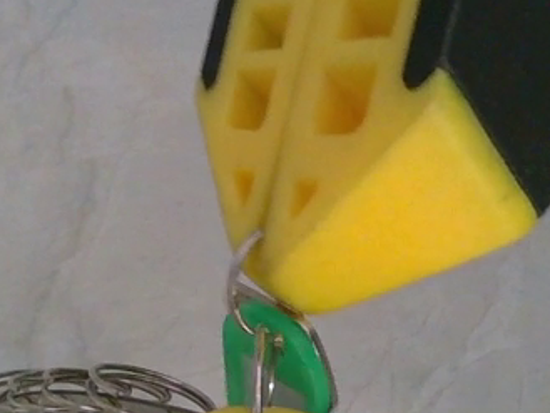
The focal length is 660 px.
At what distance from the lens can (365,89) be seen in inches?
3.58

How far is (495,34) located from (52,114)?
475 mm

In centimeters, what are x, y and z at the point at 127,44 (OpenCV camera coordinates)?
(-13.1, -14.4, 57.7)

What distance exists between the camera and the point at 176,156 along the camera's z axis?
47.4 centimetres

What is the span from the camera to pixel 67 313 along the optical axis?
381 mm

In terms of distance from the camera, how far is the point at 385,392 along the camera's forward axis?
13.59 inches

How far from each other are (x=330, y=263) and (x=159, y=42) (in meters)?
0.520

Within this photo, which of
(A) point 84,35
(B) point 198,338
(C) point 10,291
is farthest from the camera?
(A) point 84,35

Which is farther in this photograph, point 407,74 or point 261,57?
point 261,57

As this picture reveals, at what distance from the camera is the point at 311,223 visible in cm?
9.0

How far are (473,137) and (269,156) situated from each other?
0.030 metres

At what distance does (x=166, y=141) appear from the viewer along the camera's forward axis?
484mm

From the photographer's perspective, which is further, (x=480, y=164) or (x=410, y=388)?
(x=410, y=388)

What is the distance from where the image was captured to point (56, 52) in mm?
571

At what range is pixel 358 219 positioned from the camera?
89 mm

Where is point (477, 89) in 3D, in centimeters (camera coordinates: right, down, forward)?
(2.5, -1.5, 8.3)

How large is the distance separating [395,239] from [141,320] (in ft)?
1.001

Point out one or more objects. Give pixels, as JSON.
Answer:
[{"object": "split ring", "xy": [248, 293]}, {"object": "green tag", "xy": [273, 365]}]
